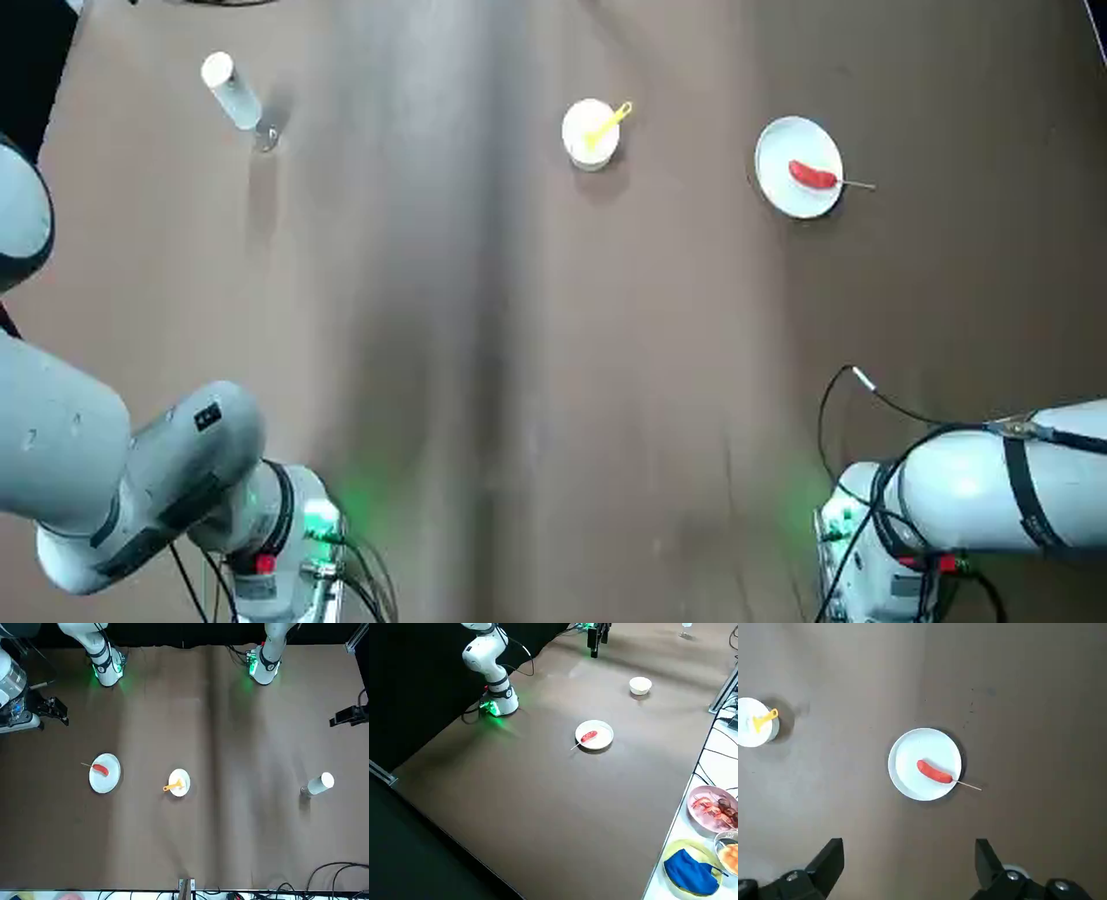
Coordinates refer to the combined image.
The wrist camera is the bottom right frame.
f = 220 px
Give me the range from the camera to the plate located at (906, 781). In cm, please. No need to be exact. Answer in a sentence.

The camera depth at the plate located at (906, 781) is 58 cm.

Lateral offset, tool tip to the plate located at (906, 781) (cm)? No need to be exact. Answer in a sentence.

The left/right displacement of the plate located at (906, 781) relative to the tool tip is 4 cm left.

